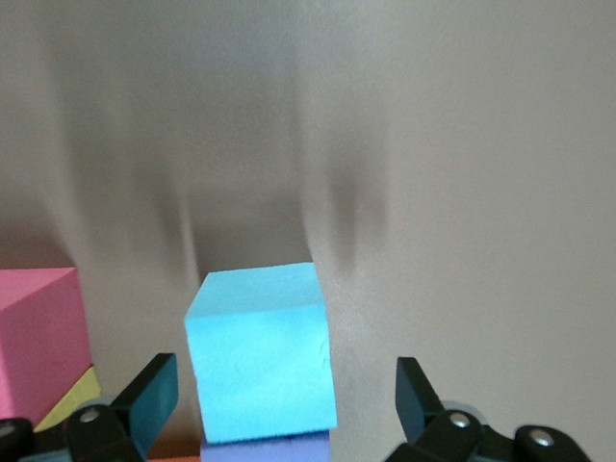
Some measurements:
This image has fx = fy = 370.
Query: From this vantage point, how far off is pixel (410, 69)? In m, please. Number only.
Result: 0.189
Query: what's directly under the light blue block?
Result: a purple-blue block
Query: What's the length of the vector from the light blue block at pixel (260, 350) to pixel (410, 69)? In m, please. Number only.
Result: 0.153
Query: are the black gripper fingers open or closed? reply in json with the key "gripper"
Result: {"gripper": "open"}
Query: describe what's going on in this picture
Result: a gripper with two black fingers is at the bottom of the view, near some colorful blocks. there's a bright light blue block in the middle on top of a purple-blue one, with pink, yellow and a bit of orange off to the left. behind them is a plain grayish surface with soft shadows and reflections.
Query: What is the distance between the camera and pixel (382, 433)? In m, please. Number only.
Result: 0.239
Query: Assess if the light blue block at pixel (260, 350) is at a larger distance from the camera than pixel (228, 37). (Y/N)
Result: N
